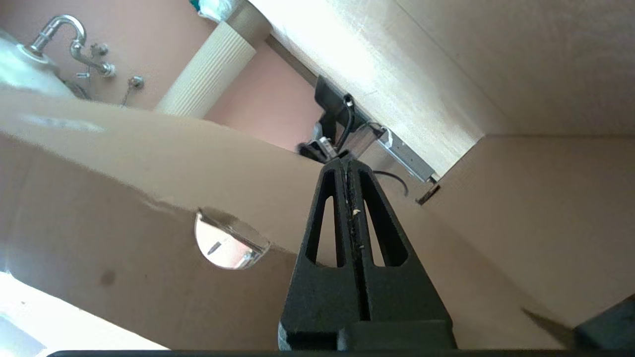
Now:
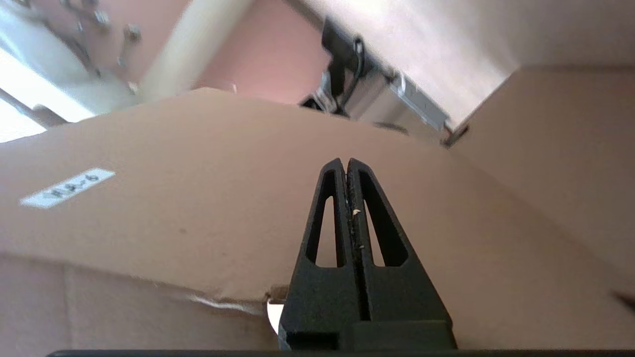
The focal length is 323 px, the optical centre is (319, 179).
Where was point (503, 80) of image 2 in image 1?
[473, 144]
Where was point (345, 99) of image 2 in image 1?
[336, 150]
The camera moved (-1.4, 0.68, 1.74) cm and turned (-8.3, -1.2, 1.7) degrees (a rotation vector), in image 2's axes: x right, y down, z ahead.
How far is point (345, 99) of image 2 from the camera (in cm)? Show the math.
In image 1: (336, 150)
Lens distortion: small
With the camera's turn undone = (336, 150) rotated by (8.3, 1.2, -1.7) degrees = (342, 101)
Disparity in x = 342 - 345 = -3 px, too small to triangulate
Depth by eye ~ 138.9 cm
